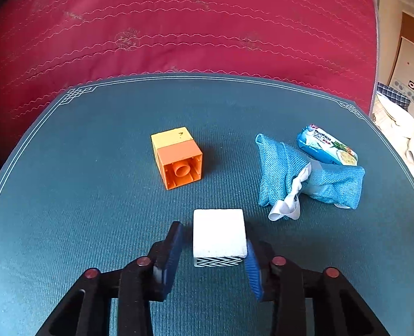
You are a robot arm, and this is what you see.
Operator: how far away is the snack packet at (327, 146) from the camera in this shot
Robot: Approx. 18cm
Operator: Camera distance of the crumpled blue cloth at (286, 172)?
Robot: Approx. 13cm
Operator: At what distance from the camera does the orange block at (179, 158) appear?
Robot: Approx. 13cm
Operator: What's the camera depth reading for the white cube at (219, 232)?
Robot: Approx. 10cm
Operator: distance camera pixel (56, 169)
Robot: Approx. 16cm
Operator: distance camera the teal mat at (93, 196)
Robot: Approx. 14cm
Operator: What distance is pixel (63, 175) from the camera at?
Robot: Approx. 15cm
